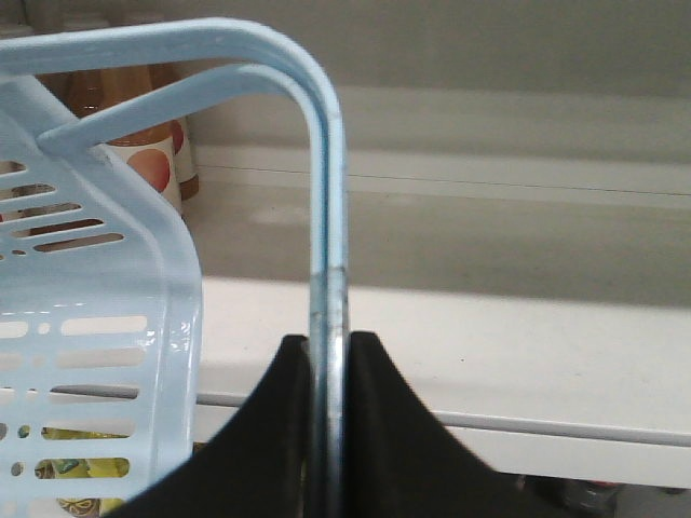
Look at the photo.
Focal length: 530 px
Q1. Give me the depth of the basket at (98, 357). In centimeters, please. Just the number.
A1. 26.9

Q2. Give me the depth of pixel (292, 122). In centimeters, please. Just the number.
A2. 56.8

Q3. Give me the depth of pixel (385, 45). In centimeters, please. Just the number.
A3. 53.9

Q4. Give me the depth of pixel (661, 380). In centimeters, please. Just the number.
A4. 36.6

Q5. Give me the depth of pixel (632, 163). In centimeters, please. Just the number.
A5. 59.6

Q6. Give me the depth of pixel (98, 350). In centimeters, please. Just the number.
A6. 26.0

